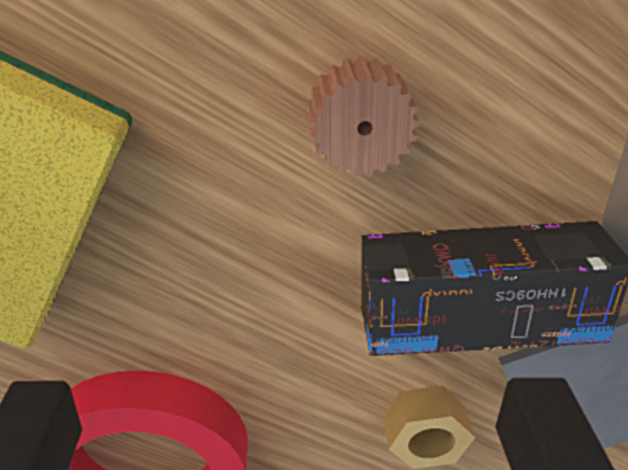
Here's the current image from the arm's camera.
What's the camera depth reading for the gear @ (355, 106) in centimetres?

Close to 20.2cm.

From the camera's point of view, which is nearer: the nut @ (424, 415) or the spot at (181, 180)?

Going with the spot at (181, 180).

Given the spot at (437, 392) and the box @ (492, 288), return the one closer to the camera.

The box @ (492, 288), by the look of it.

